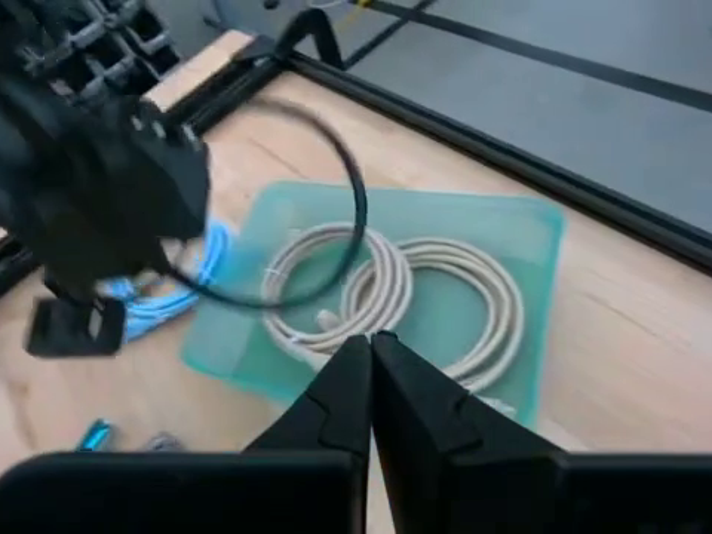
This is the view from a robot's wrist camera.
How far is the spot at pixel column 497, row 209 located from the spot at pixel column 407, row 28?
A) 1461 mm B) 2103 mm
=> B
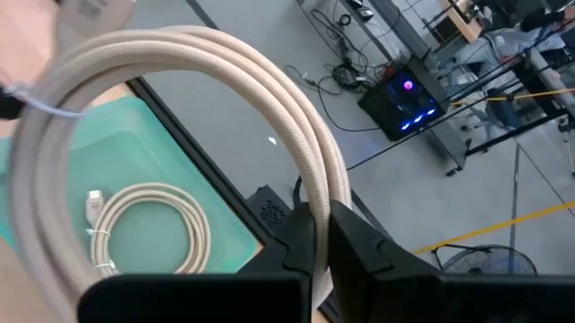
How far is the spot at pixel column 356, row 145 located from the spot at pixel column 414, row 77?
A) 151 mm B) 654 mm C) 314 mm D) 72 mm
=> B
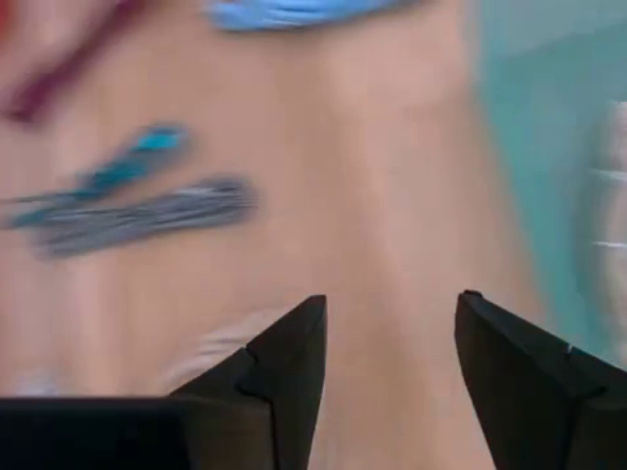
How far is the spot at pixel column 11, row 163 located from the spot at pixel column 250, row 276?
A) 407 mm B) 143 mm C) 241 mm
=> C
